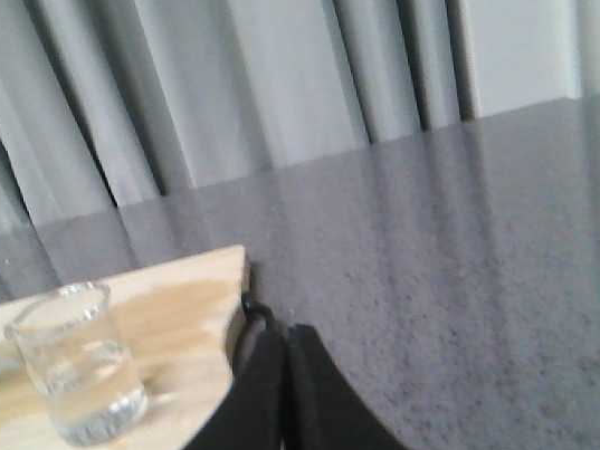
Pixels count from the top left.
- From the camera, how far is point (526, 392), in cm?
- approx. 24 centimetres
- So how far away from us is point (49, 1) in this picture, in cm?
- approx. 67 centimetres
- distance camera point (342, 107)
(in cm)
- approx. 71 centimetres
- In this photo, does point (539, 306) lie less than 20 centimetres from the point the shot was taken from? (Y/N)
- N
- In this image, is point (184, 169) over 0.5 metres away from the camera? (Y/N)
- Y
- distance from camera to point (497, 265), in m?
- approx. 0.35 metres
